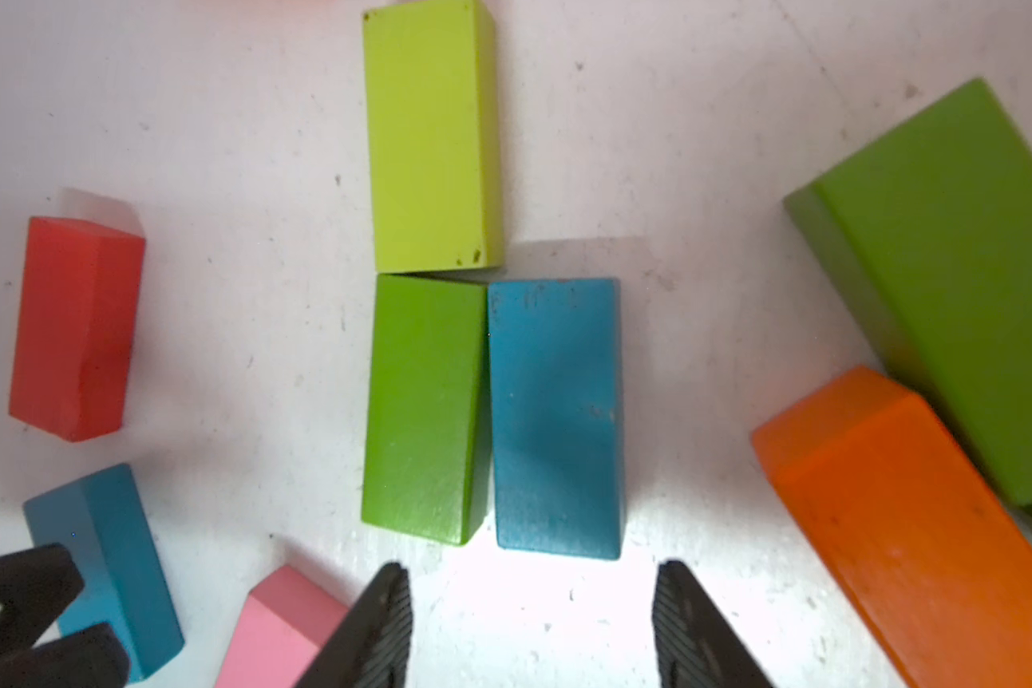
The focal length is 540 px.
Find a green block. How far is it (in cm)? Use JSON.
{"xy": [997, 314], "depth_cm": 8.7}
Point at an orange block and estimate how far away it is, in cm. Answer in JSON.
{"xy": [1018, 683], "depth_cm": 9.0}
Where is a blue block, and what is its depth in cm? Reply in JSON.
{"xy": [92, 517], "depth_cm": 16.2}
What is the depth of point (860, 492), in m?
0.094
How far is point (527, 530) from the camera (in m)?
0.128
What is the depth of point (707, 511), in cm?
13.0
